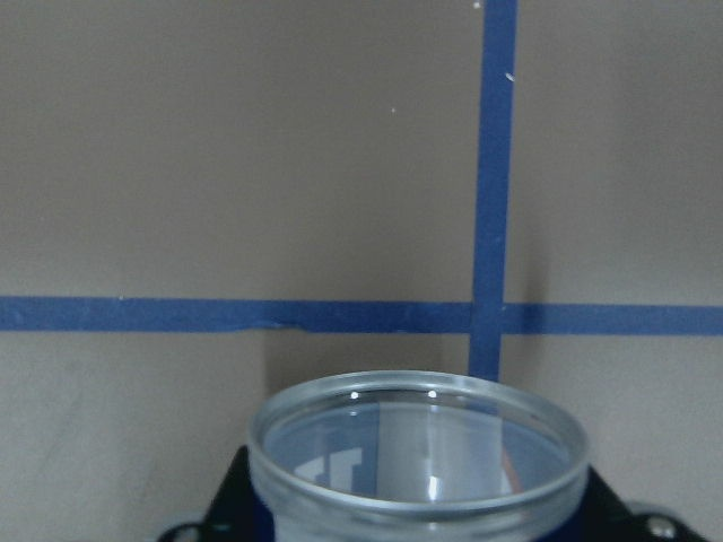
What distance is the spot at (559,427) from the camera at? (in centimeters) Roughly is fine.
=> 17 centimeters
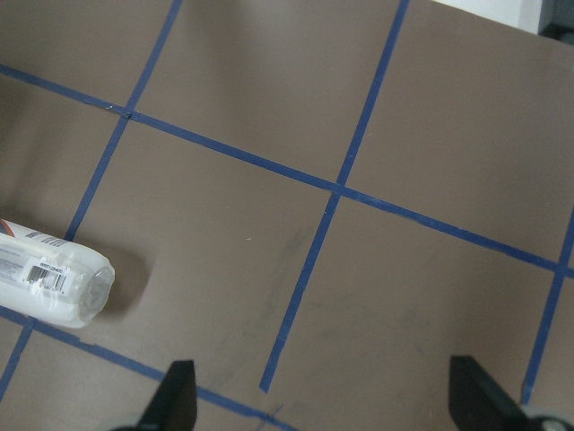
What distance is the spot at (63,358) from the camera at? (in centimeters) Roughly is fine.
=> 42 centimeters
